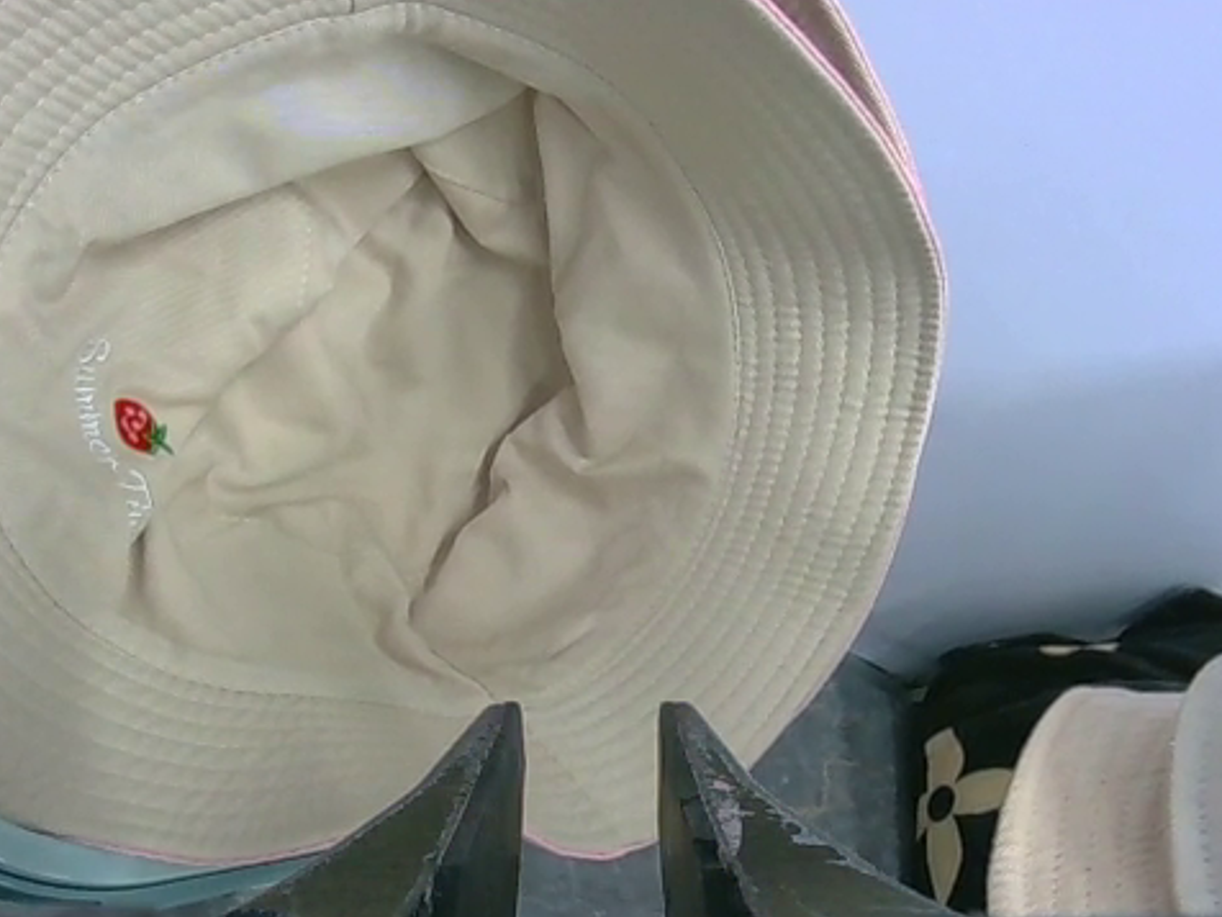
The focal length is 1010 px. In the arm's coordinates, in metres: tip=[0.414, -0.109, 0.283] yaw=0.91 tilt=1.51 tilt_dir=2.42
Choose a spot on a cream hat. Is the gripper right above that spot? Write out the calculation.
Cream hat: pixel (360, 371)
Spot straight below the gripper: (258, 872)
Gap right in the image ≈ 0.016 m
Gap up in the image ≈ 0.177 m
Image right, in the arm's axes = (cos(yaw), sin(yaw)) = (cos(0.91), sin(0.91)) = (0.614, 0.790)
Image up, in the arm's axes = (-sin(yaw), cos(yaw)) = (-0.790, 0.614)
Move = gap right · image right + gap up · image up = 0.016 · (0.614, 0.790) + 0.177 · (-0.790, 0.614) = (-0.130, 0.121) m
Goal = tip + move = (0.414, -0.109) + (-0.130, 0.121) = (0.284, 0.012) m
Distance to move = √((-0.130)² + 0.121²) = 0.178 m
Lined up (within 0.02 m)? 0.178 ≥ 0.02, so no
